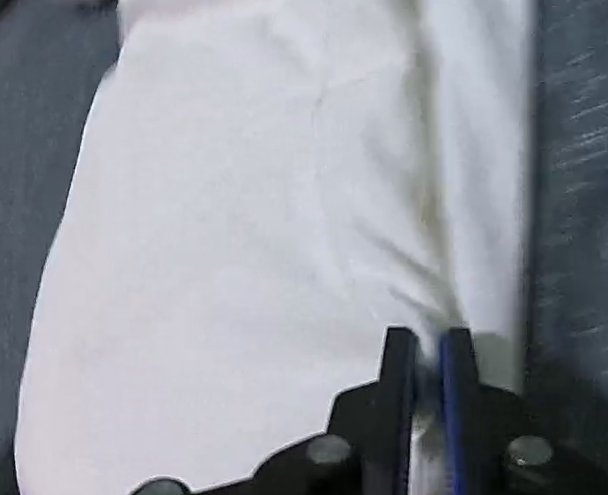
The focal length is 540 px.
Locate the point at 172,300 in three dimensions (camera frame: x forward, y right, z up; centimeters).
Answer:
(19.5, -4.9, -2.0)

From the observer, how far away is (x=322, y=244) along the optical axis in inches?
6.24

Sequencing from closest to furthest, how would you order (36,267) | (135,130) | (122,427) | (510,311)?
(510,311) < (122,427) < (135,130) < (36,267)

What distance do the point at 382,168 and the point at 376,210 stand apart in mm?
14

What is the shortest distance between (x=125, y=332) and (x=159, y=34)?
0.590ft

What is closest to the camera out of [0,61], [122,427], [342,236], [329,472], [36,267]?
[329,472]

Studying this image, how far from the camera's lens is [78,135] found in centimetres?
35.5

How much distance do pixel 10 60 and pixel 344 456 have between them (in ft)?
2.28

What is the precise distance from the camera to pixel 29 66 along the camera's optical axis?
20.22 inches

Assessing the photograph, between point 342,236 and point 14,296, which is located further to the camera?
point 14,296

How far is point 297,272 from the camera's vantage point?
16.2 cm

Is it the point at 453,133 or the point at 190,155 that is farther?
the point at 190,155

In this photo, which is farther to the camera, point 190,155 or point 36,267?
point 36,267

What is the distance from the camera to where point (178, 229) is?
21.0cm

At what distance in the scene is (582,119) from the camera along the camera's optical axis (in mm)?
145

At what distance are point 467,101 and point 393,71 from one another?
2.7 cm

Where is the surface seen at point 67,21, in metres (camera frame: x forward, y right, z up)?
(0.500, -0.263, 0.227)

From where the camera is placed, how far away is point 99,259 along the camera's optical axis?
0.24 meters

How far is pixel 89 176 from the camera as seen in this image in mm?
279

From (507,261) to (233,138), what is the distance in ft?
0.40

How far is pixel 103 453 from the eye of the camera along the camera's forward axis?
184 mm

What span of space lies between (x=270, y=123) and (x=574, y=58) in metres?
0.11

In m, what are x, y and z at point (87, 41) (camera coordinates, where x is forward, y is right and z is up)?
(0.428, -0.200, 0.173)
